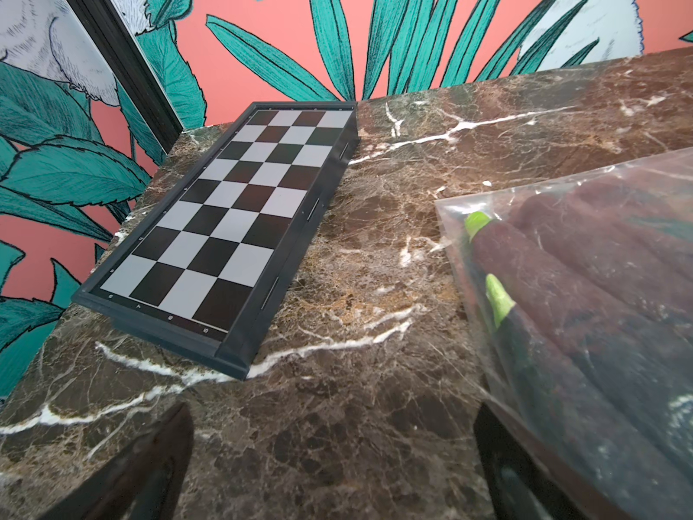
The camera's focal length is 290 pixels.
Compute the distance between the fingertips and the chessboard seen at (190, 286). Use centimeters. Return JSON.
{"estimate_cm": 13.0}
